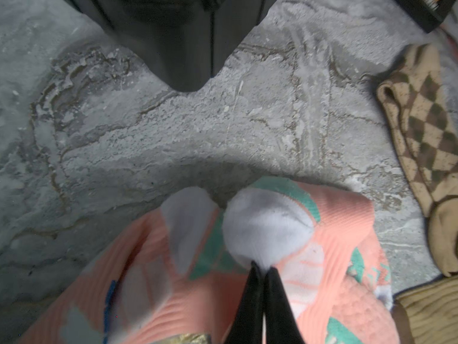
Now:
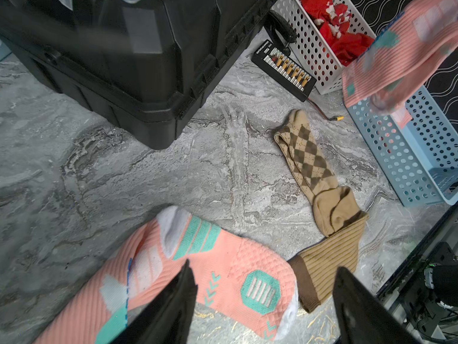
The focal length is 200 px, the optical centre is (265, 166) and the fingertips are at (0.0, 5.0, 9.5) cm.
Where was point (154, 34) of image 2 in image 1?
out of view
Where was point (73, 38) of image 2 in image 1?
out of view
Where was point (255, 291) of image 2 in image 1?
out of view
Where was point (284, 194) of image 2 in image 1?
[381, 192]
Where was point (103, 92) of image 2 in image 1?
out of view
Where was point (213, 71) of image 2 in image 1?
out of view
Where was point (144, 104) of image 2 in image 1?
out of view
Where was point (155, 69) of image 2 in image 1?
out of view
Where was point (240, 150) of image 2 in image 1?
[315, 108]
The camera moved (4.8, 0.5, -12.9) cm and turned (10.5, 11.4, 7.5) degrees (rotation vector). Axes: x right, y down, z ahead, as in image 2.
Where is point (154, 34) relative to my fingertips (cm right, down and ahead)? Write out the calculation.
Same point in image 1: out of view, so can't triangulate
Depth ≈ 15.2 cm
Right of the camera ≈ -8.5 cm
Down from the camera ≈ -9.3 cm
From the fingertips = (right, down, depth) - fingertips = (-8.5, -9.3, 15.2) - (0.0, 5.0, 9.5) = (-8.5, -14.3, 5.7) cm
Would the fingertips close on that exact spot? no
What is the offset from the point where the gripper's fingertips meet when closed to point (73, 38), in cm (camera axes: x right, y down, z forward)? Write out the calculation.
Same point in image 1: out of view, so can't triangulate
Depth ≈ 16.0 cm
Right of the camera ≈ -15.4 cm
Down from the camera ≈ -9.5 cm
From the fingertips = (right, down, depth) - fingertips = (-15.4, -9.5, 16.0) - (0.0, 5.0, 9.5) = (-15.4, -14.5, 6.5) cm
Would the fingertips close on that exact spot? no
